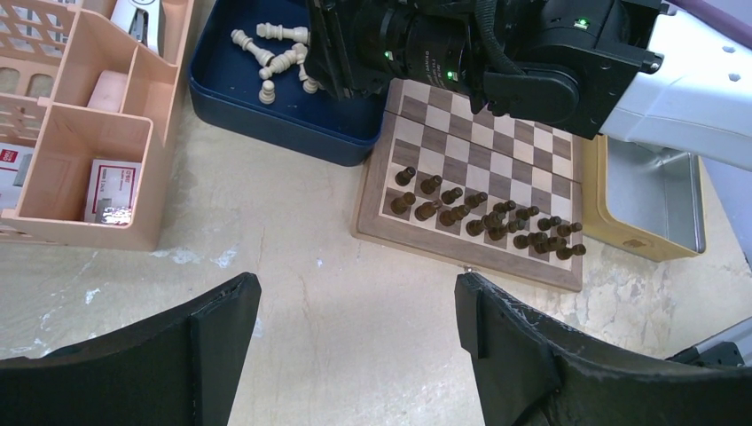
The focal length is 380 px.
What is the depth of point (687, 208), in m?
0.549
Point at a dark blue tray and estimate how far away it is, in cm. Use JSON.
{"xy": [280, 123], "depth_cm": 35.7}
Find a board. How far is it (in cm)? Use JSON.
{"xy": [507, 157], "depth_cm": 47.0}
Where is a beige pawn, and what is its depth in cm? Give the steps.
Position in the image: (241, 39)
Edges: (233, 31), (269, 61)
Span in the image = sqrt((269 - 233)**2 + (61 - 31)**2) = 47 px
Real span ~ 4.9 cm
Depth = focal length * real span / span in the image = 380 * 4.9 / 47 = 39.6 cm
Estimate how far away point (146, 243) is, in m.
0.307
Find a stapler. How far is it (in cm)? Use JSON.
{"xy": [134, 17], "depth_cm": 33.2}
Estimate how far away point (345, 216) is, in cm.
40.5
